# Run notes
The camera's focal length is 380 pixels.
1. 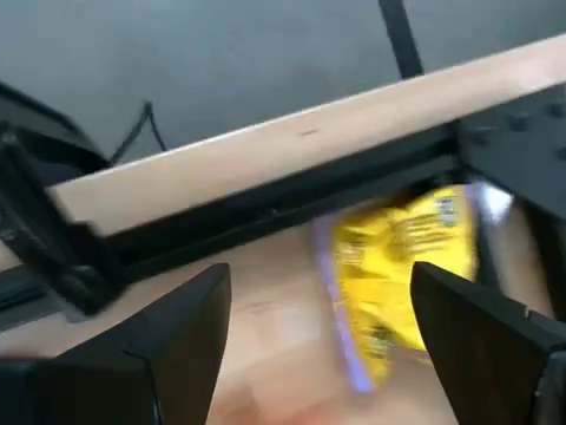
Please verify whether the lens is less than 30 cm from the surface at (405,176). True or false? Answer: true
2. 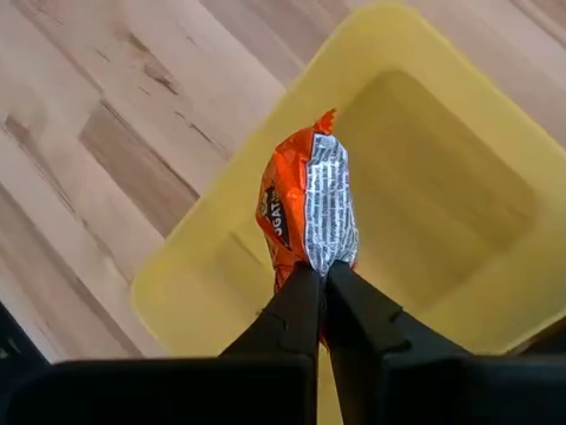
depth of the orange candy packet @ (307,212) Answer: about 10.5 cm
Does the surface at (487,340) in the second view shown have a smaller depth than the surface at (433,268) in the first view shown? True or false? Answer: false
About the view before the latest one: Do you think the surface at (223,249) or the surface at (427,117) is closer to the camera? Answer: the surface at (223,249)
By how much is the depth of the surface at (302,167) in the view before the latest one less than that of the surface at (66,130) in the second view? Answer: 12.0 cm
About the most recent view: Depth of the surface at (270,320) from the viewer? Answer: about 7.0 cm
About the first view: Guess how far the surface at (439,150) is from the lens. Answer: about 15.9 cm
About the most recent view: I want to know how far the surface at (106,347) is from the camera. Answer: about 30.6 cm
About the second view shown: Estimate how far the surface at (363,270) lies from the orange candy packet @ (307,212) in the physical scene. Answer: about 12.2 cm
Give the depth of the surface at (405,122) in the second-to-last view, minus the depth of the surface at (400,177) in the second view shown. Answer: -3.0 cm
